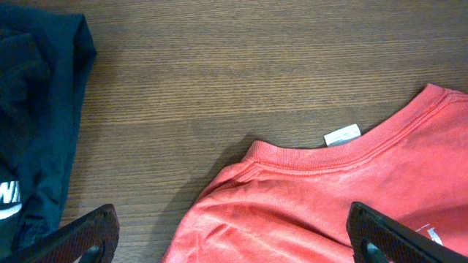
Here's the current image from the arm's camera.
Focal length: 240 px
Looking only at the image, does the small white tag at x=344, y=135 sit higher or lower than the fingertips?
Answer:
Higher
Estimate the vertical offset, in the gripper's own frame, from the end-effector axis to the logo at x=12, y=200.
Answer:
Down by 1.6in
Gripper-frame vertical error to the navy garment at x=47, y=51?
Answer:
Up by 2.0in
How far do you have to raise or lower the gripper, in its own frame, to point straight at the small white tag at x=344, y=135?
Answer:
Down by 1.0in
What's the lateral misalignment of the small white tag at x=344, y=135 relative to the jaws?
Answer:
Right by 4.0in
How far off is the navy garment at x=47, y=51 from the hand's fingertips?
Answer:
6.6in
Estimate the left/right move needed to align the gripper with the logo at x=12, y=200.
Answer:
Left by 5.9in
